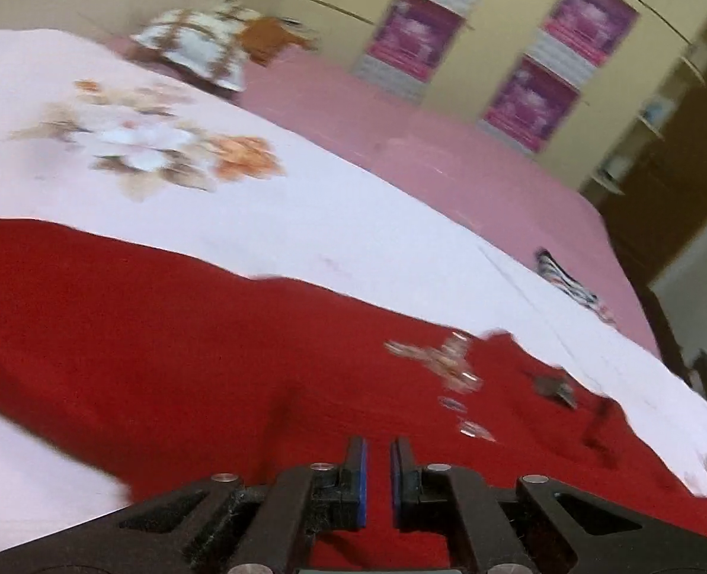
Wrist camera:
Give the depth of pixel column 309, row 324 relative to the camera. 25 centimetres
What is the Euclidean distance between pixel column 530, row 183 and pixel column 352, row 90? 79 centimetres
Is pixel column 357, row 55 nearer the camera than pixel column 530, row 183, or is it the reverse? pixel column 530, row 183
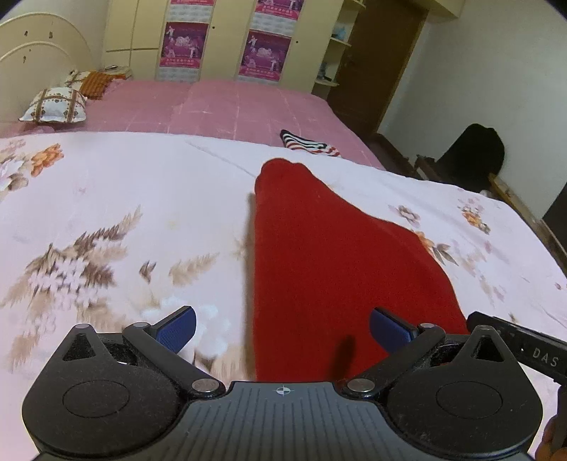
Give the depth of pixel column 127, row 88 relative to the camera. 131 centimetres
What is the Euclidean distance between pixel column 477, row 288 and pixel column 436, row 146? 258 centimetres
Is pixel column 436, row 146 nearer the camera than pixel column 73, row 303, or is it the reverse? pixel column 73, row 303
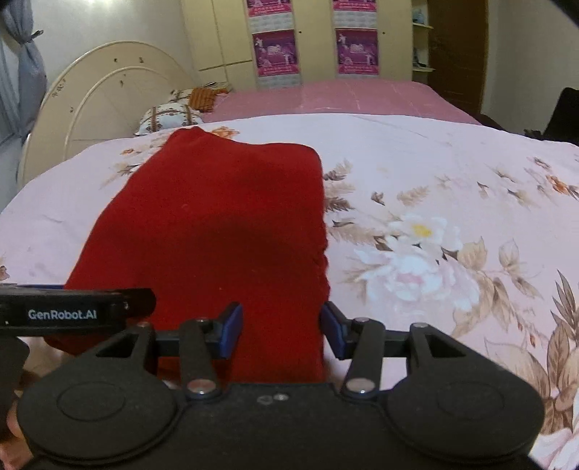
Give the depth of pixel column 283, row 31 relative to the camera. 178 centimetres
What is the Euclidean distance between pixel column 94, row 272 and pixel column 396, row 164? 34 centimetres
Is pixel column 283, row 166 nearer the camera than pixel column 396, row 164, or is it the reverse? pixel column 283, row 166
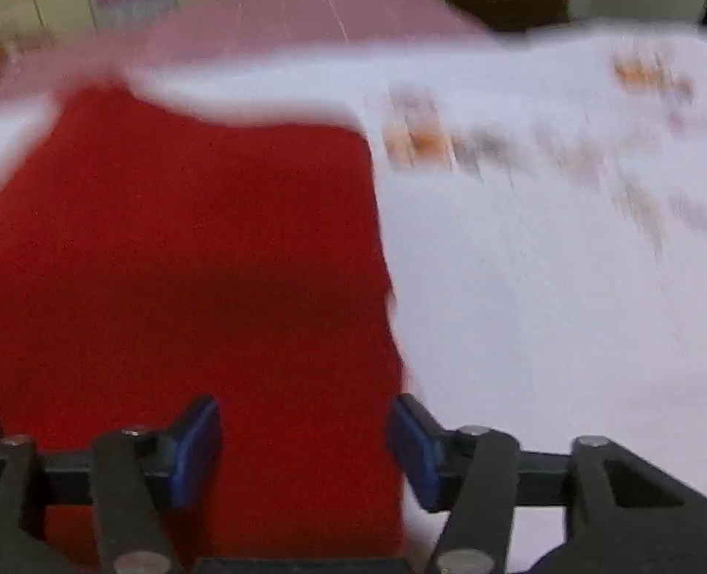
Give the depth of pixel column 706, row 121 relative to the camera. 35 centimetres
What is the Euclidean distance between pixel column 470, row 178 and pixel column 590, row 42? 30 centimetres
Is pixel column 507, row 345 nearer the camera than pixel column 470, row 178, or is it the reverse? pixel column 507, row 345
